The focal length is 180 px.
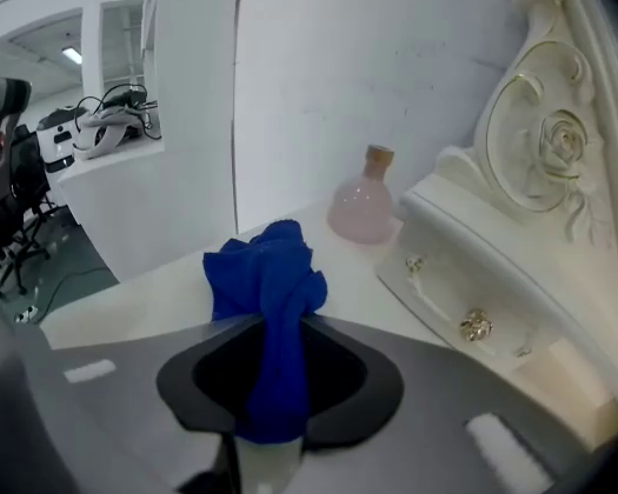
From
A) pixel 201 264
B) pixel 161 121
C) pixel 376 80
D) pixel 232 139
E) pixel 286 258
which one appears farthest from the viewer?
pixel 232 139

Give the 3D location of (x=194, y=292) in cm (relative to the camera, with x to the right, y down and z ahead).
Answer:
(-9.3, 4.0, 12.8)

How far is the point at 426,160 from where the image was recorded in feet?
0.72

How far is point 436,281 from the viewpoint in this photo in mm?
123

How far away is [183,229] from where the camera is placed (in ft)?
1.99

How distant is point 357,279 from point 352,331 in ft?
0.28

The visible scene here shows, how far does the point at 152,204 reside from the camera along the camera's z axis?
455 millimetres

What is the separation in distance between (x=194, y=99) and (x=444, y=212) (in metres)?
0.65

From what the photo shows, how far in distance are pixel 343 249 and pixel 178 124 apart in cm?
59.3

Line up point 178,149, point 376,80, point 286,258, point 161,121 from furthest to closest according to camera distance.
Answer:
1. point 178,149
2. point 161,121
3. point 376,80
4. point 286,258

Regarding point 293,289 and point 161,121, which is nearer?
point 293,289

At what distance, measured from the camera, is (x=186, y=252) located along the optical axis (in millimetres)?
677

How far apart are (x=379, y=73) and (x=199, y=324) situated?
38.7 cm

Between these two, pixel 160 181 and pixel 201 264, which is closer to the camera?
pixel 201 264

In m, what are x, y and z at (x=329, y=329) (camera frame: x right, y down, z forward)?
(0.011, 0.044, 0.092)

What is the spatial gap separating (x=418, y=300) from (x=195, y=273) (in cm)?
19.4

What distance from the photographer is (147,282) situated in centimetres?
12.0

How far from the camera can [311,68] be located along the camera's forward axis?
0.25 m

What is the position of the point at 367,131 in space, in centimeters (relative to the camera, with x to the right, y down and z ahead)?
(10.4, -18.9, 25.7)

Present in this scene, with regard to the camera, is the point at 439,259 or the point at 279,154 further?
the point at 279,154

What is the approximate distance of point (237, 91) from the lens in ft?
1.37

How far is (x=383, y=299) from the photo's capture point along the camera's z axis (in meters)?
0.16

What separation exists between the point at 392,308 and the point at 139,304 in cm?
21.6
